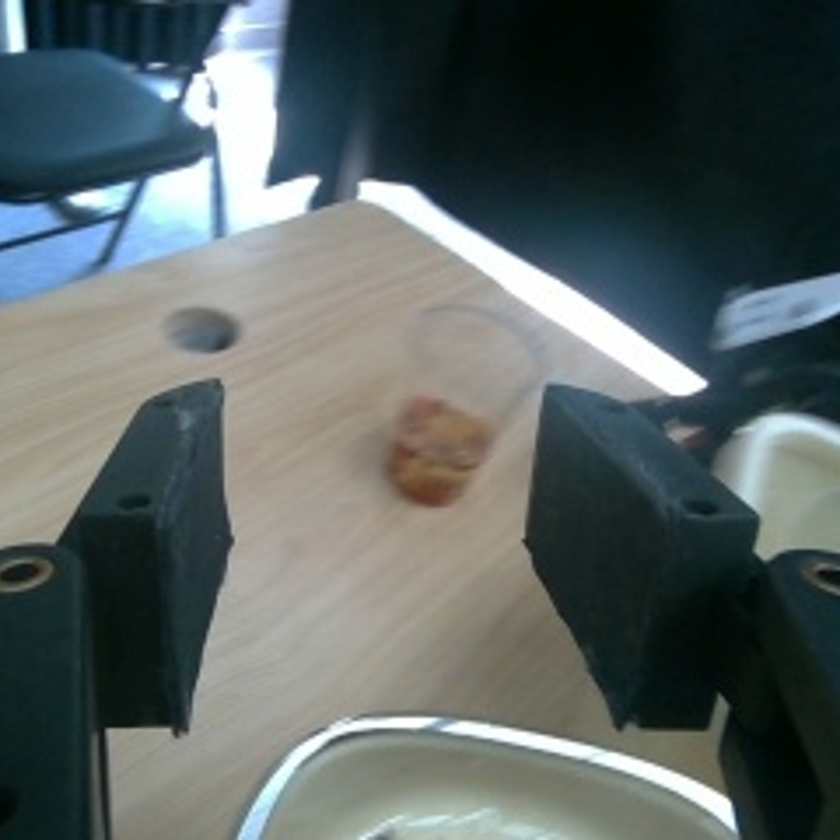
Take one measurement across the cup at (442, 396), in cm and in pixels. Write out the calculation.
True size ≈ 5.7 cm
Opposite edges: (407, 371), (496, 433)
Apparent size = √((496 − 407)² + (433 − 371)²) = 108 px
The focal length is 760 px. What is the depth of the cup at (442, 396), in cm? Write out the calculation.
Depth = focal length × true size / apparent size = 760 × 5.7 / 108 = 40.1 cm
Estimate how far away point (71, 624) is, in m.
0.062
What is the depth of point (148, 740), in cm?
30.3
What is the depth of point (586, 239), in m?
1.413
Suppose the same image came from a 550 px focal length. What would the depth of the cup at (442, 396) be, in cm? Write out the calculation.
Depth = focal length × true size / apparent size = 550 × 5.7 / 108 = 29.0 cm
